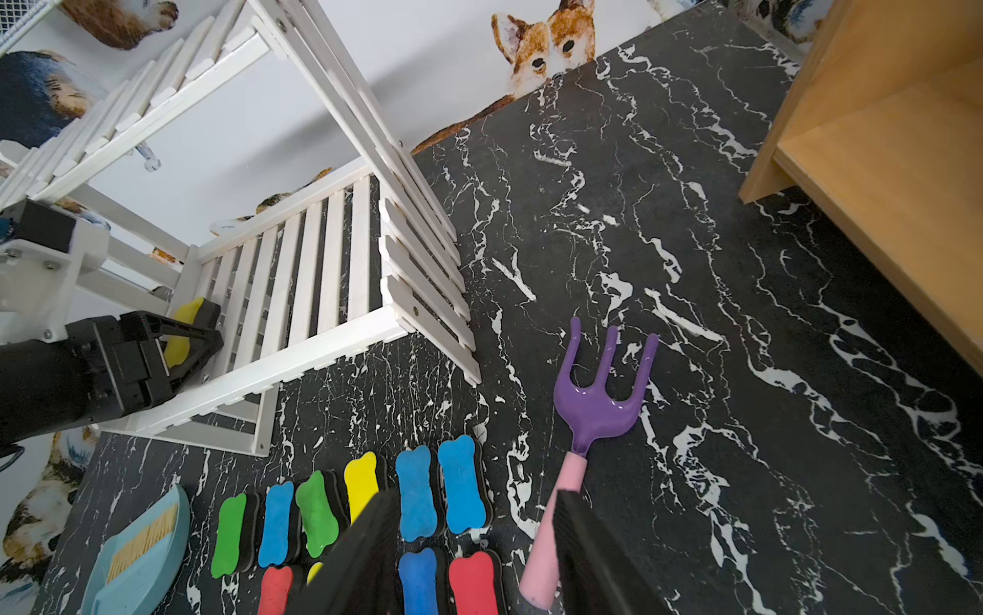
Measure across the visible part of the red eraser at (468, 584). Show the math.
True span ≈ 4.0 cm
Opposite edges: (450, 586), (500, 582)
Span in the image = √((500 - 450)² + (586 - 582)²) = 50 px
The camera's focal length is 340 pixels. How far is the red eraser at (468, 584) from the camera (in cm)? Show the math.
Distance from the camera = focal length × true span / span in the image = 340 × 4.0 / 50 = 27.2 cm
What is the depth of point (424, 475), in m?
0.317
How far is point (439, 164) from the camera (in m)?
0.542
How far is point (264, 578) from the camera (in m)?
0.355
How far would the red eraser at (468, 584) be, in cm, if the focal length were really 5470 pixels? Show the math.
Distance from the camera = focal length × true span / span in the image = 5470 × 4.0 / 50 = 437.6 cm
